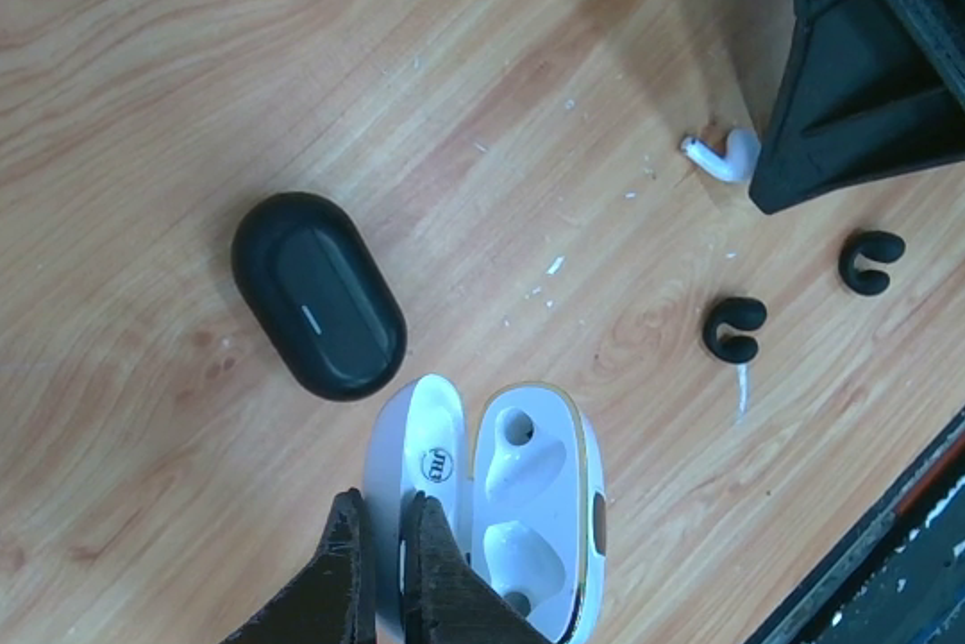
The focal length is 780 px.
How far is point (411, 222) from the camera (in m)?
0.25
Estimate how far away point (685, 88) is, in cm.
27.6
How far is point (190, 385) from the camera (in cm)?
24.3
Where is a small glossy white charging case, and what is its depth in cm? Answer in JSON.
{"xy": [520, 492], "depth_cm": 14.9}
